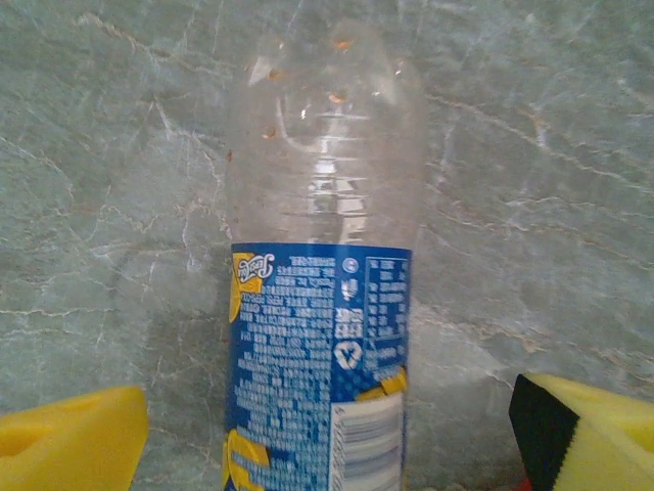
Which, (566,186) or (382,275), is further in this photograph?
(566,186)

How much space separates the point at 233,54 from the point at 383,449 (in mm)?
150

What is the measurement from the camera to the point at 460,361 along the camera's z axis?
172 mm

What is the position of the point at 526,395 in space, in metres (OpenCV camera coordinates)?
(0.044, 0.032, 0.085)

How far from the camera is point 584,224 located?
0.18 meters

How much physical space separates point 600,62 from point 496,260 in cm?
11.0

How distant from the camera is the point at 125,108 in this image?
151 mm

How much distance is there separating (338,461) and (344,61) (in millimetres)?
147

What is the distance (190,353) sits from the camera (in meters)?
0.15

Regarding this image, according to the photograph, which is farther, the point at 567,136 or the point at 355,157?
the point at 567,136

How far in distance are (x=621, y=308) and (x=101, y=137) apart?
0.24 meters

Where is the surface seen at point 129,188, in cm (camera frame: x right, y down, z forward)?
(-7.2, -2.2, 15.0)

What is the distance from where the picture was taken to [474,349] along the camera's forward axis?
0.568ft

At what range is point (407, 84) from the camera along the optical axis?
0.17 m

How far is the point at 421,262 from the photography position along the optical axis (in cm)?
17.0

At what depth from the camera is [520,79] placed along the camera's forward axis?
0.597 ft

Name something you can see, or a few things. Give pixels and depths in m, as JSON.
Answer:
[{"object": "blue-labelled bottle", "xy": [317, 337], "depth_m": 0.102}]

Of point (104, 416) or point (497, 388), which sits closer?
point (104, 416)
